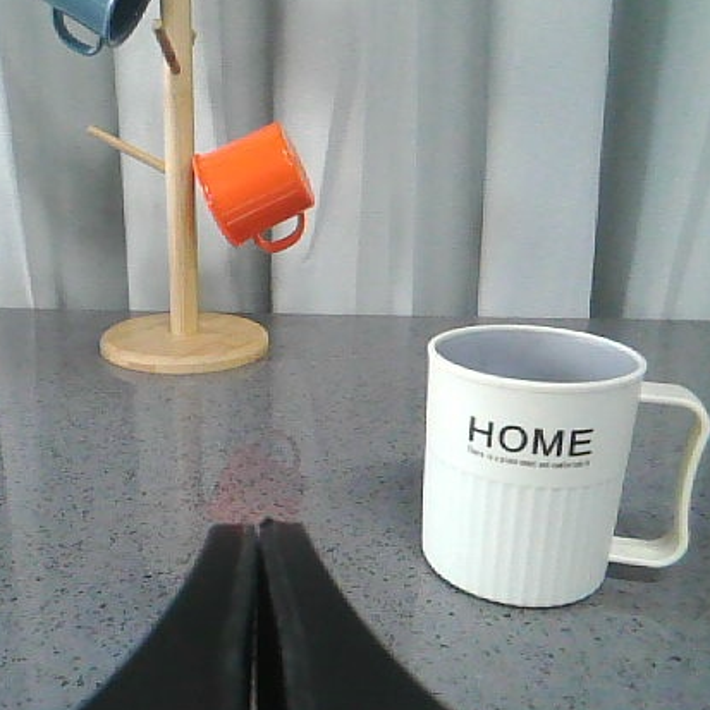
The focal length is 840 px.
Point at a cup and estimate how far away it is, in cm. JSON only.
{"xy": [532, 404], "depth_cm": 30.8}
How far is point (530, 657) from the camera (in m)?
0.31
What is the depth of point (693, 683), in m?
0.30
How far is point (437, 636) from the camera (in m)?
0.32
